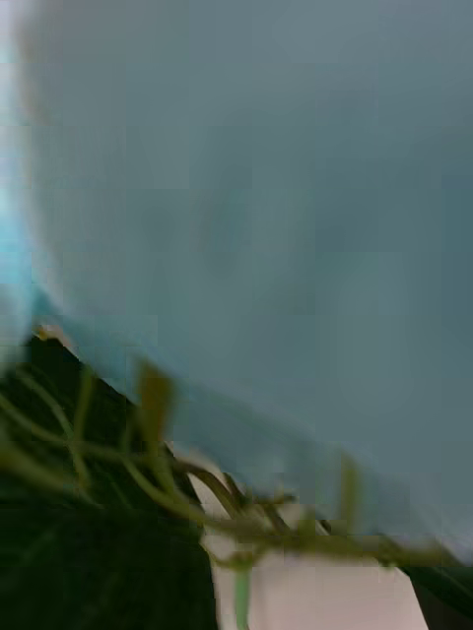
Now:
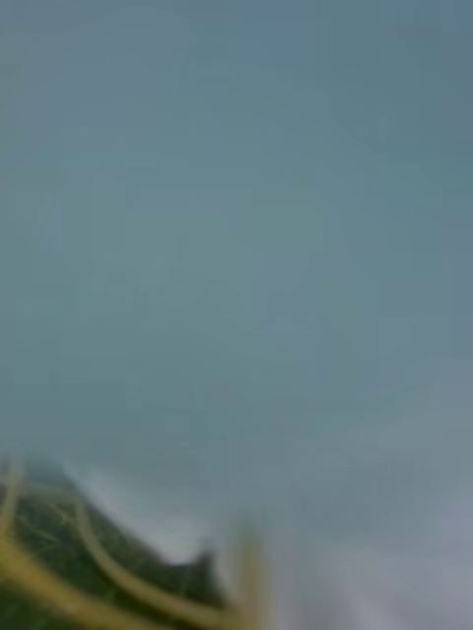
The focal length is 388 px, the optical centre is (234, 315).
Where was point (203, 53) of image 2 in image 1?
out of view
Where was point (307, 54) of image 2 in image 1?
out of view
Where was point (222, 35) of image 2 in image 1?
out of view
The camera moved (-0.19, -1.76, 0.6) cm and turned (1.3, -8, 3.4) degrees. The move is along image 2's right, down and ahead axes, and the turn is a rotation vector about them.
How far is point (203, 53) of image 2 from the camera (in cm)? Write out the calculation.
Match in image 1: out of view, so can't triangulate
Estimated depth ≈ 8.0 cm
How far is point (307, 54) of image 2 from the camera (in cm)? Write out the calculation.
Match in image 1: out of view, so can't triangulate
Estimated depth ≈ 8.0 cm
